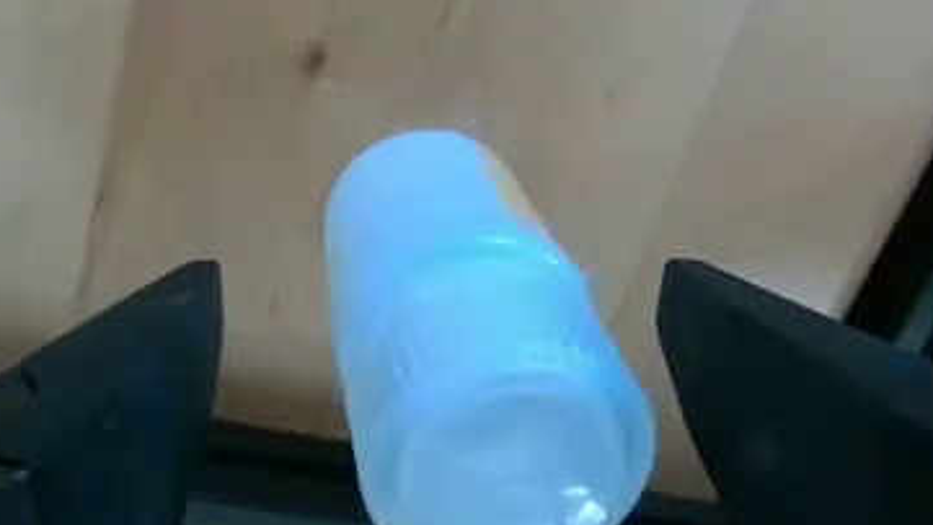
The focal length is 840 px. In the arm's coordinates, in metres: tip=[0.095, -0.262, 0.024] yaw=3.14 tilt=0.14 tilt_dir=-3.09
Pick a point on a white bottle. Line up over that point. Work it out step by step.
White bottle: pixel (497, 407)
Where the gripper would land: (436, 303)
Error right in the picture ≈ 0.001 m
Error up in the picture ≈ 0.001 m
Picture right, in the arm's axes = (cos(yaw), sin(yaw)) = (cos(3.14), sin(3.14)) = (-1.000, 0.002)
Picture up, in the arm's axes = (-sin(yaw), cos(yaw)) = (-0.002, -1.000)
Move = error right × picture right + error up × picture up = 0.001 × (-1.000, 0.002) + 0.001 × (-0.002, -1.000) = (-0.001, -0.001) m
Goal = tip + move = (0.095, -0.262) + (-0.001, -0.001) = (0.094, -0.263) m
Distance to move = √((-0.001)² + (-0.001)²) = 0.001 m
Lined up before moving (within 0.02 m)? 0.001 < 0.02, so yes
